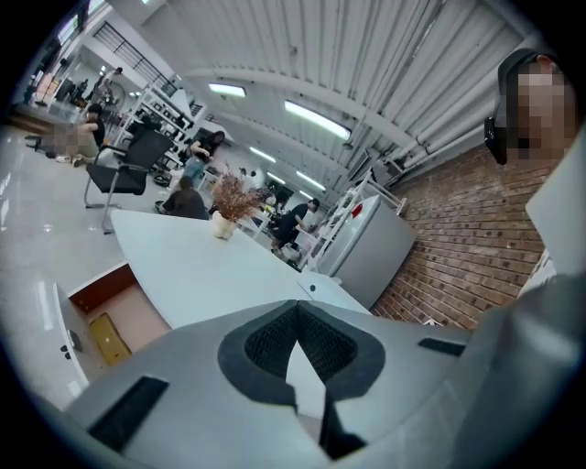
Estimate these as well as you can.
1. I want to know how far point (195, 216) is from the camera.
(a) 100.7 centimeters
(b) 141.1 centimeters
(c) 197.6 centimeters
(b) 141.1 centimeters
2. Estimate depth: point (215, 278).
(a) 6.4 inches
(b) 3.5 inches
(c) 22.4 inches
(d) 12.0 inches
(d) 12.0 inches
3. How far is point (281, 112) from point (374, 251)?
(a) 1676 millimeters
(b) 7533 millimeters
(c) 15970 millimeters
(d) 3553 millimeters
(d) 3553 millimeters
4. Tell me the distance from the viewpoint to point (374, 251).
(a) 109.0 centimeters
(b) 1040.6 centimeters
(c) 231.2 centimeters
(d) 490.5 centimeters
(a) 109.0 centimeters
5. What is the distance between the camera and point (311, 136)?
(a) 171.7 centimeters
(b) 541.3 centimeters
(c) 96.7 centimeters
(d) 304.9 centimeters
(d) 304.9 centimeters
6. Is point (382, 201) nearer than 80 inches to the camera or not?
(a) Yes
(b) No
(a) Yes
